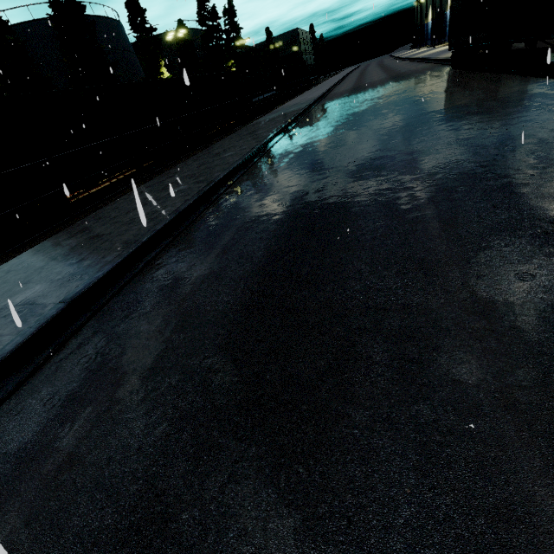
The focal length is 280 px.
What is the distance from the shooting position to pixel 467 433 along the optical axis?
191cm

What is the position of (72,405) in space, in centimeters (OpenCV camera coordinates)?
(-232, 146, 314)

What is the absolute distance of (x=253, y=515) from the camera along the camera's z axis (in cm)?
186

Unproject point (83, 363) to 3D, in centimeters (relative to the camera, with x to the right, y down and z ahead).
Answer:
(-259, 115, 371)

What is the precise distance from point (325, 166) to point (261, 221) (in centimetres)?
343

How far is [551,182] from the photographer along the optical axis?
4.18 m

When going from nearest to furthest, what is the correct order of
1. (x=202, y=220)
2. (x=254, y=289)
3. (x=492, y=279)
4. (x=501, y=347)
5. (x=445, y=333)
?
(x=501, y=347)
(x=445, y=333)
(x=492, y=279)
(x=254, y=289)
(x=202, y=220)

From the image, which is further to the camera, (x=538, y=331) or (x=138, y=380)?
(x=138, y=380)

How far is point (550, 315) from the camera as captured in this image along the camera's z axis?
8.02ft

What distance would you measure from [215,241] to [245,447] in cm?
432

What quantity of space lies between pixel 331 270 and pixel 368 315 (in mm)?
1024

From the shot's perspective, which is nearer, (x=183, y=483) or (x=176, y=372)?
(x=183, y=483)

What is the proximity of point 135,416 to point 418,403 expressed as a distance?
2626 mm

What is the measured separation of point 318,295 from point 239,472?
2056 millimetres

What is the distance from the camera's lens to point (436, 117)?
30.8 feet

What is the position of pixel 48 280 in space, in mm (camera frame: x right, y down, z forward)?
(-4886, 65, 5934)

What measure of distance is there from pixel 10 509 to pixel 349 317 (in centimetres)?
350

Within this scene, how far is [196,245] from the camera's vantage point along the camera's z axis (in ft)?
19.6

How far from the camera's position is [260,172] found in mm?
9820

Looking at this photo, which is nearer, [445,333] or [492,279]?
[445,333]

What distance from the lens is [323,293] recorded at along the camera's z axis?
354 cm

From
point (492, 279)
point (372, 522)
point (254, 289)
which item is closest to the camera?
point (372, 522)

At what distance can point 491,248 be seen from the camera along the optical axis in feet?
11.0
